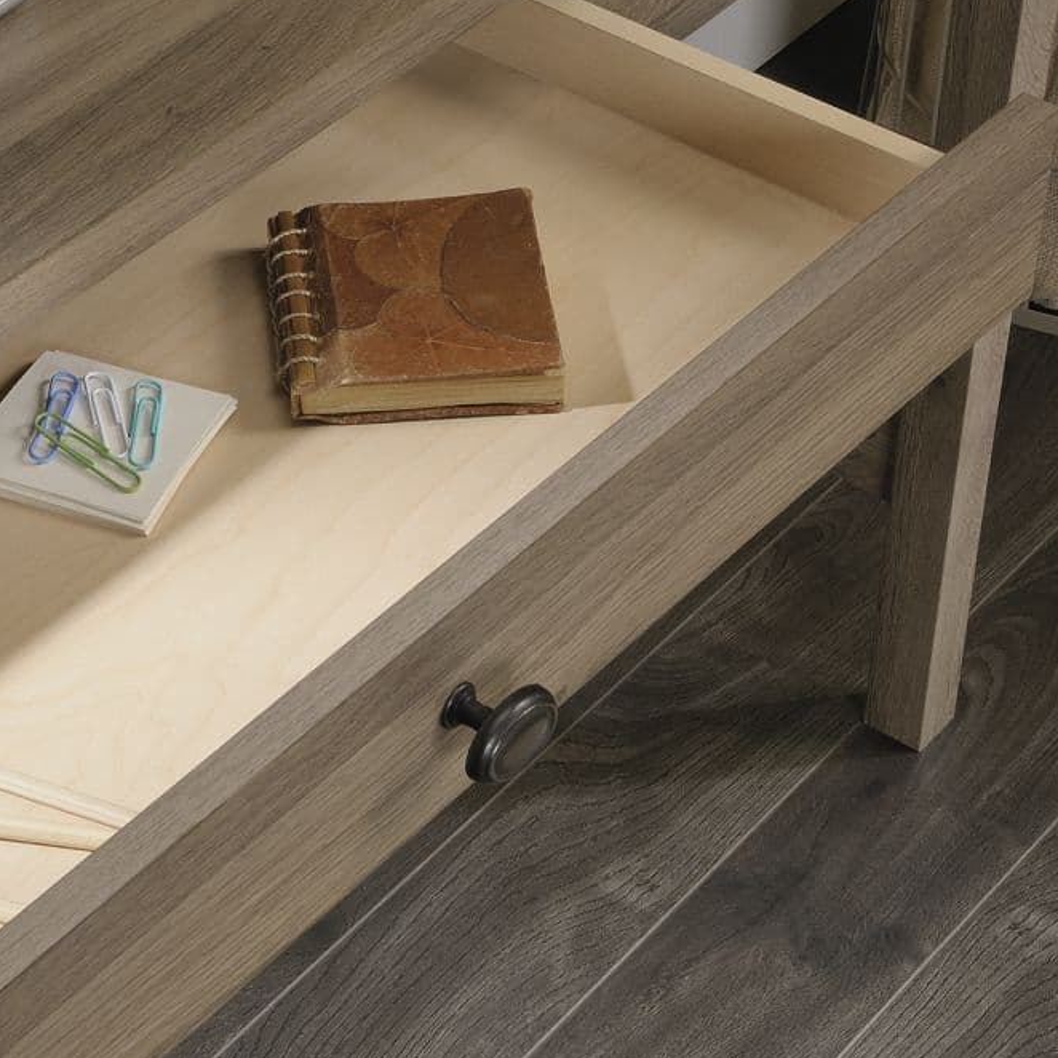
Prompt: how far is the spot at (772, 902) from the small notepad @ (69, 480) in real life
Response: 0.5 metres

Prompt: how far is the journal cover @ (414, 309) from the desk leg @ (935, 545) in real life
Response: 0.4 metres

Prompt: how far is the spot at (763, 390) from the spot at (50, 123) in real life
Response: 0.3 metres

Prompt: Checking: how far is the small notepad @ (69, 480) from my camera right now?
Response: 1.3 metres

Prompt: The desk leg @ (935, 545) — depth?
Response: 1.6 metres

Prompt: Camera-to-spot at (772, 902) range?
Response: 1.6 metres

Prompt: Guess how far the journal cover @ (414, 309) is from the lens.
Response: 1.4 metres

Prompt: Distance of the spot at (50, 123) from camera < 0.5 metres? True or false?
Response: false

